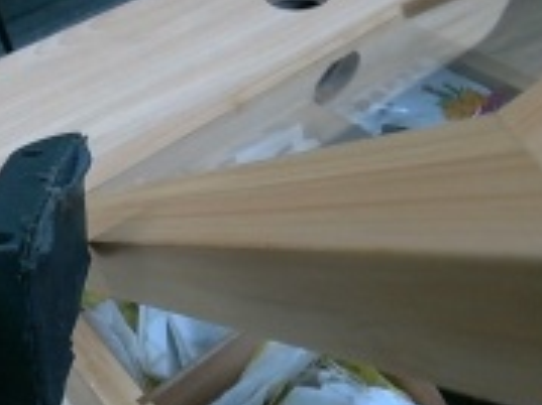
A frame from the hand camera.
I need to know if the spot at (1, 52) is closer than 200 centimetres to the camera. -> yep
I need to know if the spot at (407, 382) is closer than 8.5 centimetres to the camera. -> nope
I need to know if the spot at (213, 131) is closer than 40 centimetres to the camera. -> yep
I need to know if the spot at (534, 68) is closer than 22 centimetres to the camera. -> nope
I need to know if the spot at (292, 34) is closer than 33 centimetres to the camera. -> nope
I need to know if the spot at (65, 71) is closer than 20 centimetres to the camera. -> nope
